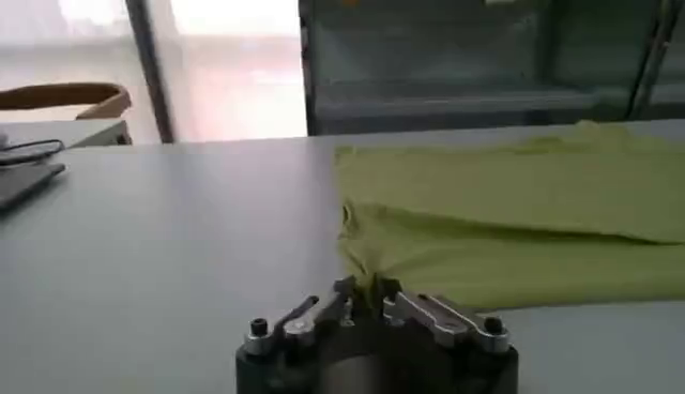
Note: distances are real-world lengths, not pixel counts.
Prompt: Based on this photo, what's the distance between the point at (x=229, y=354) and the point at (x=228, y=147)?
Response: approximately 14.7 in

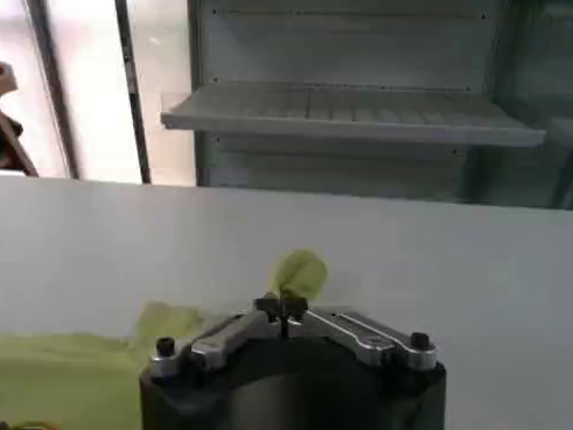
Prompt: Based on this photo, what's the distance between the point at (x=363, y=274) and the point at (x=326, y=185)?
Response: approximately 41.7 in

